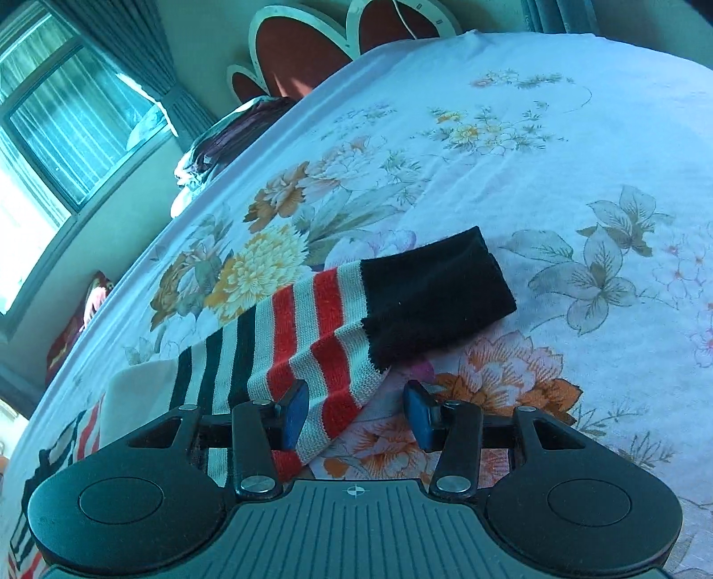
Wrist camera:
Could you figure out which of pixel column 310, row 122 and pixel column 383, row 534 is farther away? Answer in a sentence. Pixel column 310, row 122 is further away.
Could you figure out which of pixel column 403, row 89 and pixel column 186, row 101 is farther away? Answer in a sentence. Pixel column 186, row 101 is further away.
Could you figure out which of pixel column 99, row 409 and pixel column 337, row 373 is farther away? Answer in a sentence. Pixel column 99, row 409 is further away.
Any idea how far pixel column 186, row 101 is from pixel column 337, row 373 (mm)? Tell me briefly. roughly 1940 mm
